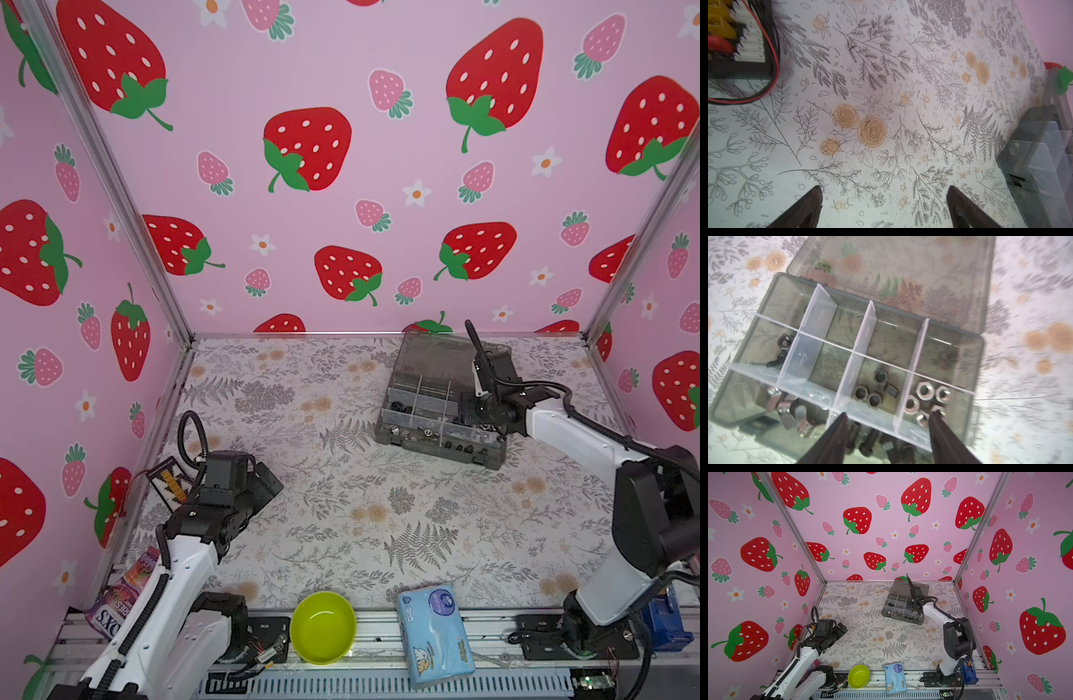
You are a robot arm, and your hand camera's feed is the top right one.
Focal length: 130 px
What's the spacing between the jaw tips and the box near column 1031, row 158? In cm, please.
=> 31.1 centimetres.
